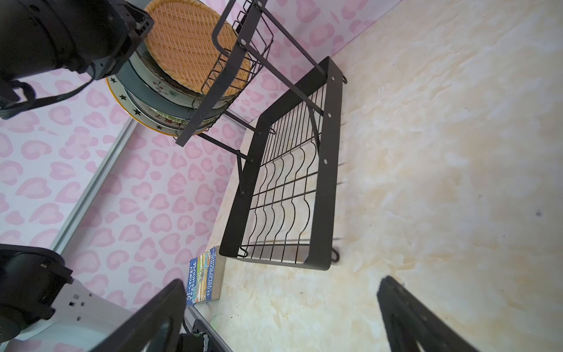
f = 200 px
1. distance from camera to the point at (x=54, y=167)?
approx. 59.8 centimeters
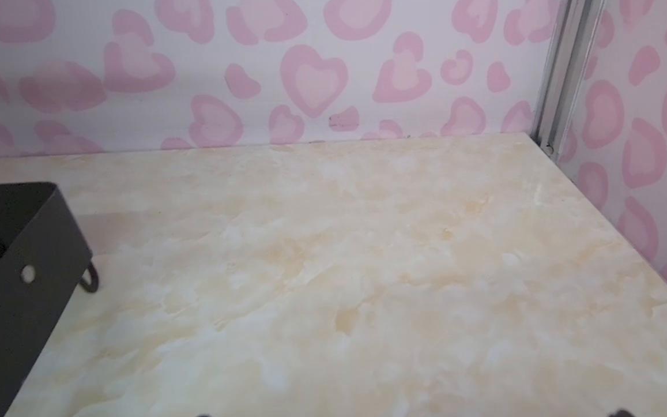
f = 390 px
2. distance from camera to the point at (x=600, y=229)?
approx. 30.0 centimeters
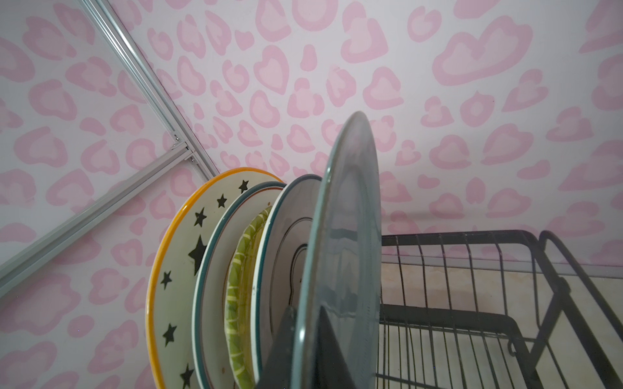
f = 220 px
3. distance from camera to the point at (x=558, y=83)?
approx. 27.6 centimeters
